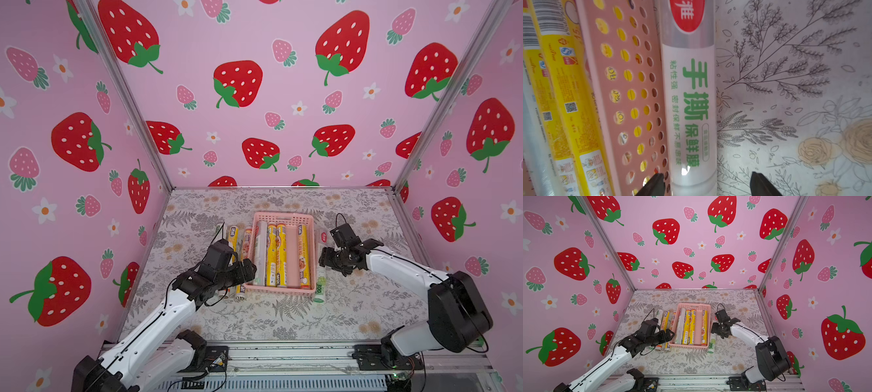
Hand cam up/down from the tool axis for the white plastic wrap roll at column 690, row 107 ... up
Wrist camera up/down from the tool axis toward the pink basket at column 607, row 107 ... up
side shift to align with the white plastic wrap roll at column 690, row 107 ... 1.4 centimeters to the left
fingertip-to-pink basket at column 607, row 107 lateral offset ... 6.8 centimeters to the left
